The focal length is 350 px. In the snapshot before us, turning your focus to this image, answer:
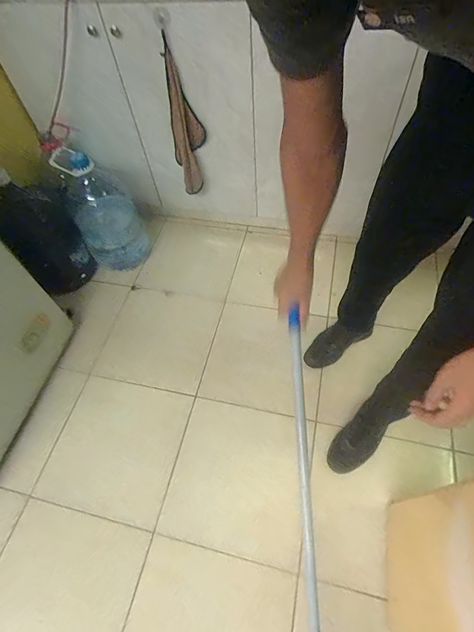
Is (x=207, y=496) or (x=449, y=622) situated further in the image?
(x=207, y=496)

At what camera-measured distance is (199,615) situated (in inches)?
35.01

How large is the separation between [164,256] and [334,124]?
1.274 metres

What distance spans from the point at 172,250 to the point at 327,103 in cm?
131.6

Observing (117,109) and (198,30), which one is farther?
(117,109)

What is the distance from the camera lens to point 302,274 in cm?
70.2

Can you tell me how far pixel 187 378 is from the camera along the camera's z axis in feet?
5.160

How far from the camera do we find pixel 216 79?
1.180 meters

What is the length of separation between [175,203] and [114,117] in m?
0.414

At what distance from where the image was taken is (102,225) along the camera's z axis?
1.360 metres

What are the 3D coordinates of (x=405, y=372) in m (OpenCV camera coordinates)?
(0.504, 0.169, 1.040)

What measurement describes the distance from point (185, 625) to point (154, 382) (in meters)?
0.809

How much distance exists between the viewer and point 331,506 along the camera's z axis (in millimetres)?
1030

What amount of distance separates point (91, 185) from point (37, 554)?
3.901ft

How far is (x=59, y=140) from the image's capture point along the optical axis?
1282 millimetres

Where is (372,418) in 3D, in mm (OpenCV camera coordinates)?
(404, 305, 1034)

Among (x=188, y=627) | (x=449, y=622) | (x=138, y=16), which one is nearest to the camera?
(x=449, y=622)

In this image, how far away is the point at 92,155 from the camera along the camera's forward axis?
126.6 centimetres

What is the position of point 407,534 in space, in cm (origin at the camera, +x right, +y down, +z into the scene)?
(36.3, 46.5, 73.9)

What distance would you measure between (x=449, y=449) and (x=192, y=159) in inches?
51.76

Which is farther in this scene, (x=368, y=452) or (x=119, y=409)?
(x=119, y=409)

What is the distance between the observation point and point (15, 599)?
933mm

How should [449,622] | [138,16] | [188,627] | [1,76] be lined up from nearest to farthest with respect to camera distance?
[449,622], [188,627], [138,16], [1,76]
